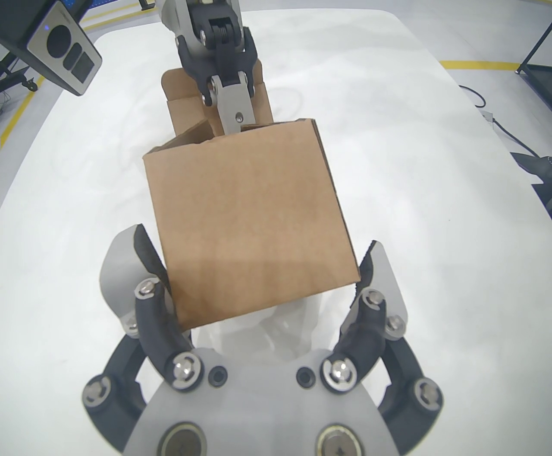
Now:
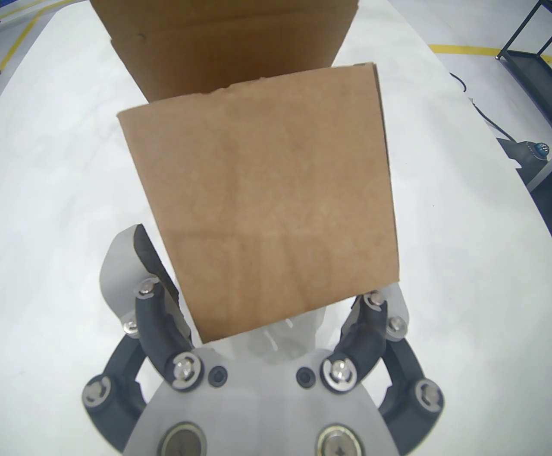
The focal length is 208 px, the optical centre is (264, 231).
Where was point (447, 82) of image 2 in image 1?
[461, 103]
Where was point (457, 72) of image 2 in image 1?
[475, 87]
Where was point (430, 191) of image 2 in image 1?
[442, 208]
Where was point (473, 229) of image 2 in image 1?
[486, 245]
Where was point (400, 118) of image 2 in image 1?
[414, 138]
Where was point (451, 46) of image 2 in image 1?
[469, 62]
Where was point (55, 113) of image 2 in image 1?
[100, 132]
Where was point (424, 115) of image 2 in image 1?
[437, 135]
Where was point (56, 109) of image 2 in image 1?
[100, 129]
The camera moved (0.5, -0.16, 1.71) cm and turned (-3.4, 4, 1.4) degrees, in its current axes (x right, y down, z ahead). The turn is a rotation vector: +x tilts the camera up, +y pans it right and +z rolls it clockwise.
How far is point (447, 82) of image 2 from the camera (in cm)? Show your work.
Same point in image 1: (461, 103)
Lens distortion: too large to triangulate
Depth by eye: about 24.3 cm
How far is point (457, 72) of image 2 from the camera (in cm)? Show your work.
Same point in image 1: (475, 87)
Lens distortion: too large to triangulate
Depth by eye: about 114.1 cm
